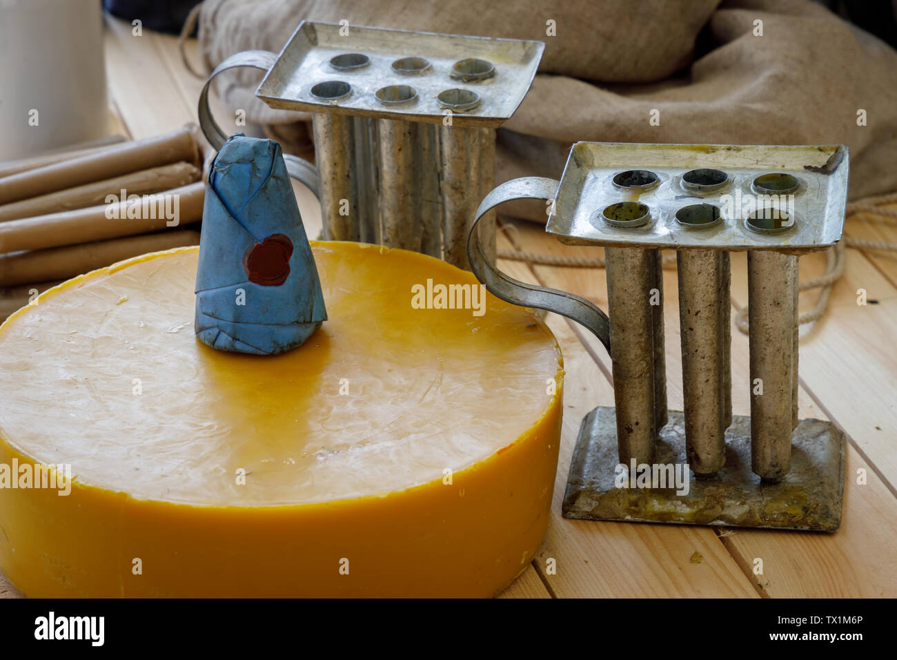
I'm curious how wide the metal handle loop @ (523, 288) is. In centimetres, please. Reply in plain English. Around 8.6 cm across.
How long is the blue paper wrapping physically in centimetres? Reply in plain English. Looks like 14.3 cm.
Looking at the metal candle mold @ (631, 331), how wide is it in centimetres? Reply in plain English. Looks like 20.3 cm.
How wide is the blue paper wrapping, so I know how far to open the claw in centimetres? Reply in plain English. Somewhere near 7.3 cm.
